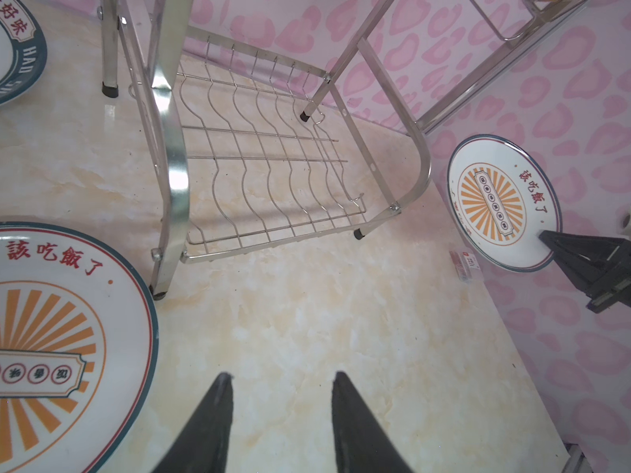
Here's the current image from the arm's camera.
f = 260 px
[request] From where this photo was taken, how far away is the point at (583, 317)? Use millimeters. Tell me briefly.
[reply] Along the camera's viewing axis, the point at (583, 317) is 592 mm out.
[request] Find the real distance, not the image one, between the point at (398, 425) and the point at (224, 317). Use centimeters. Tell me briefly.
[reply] As the crow flies, the point at (398, 425) to the point at (224, 317) is 25 cm.
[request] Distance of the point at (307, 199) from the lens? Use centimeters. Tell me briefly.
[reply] The point at (307, 199) sits 41 cm from the camera.
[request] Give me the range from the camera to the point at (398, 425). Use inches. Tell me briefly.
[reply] From the viewpoint of this photo, the point at (398, 425) is 13 in away.
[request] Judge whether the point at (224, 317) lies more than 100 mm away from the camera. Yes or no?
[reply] Yes
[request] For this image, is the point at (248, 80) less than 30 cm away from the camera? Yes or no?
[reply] No
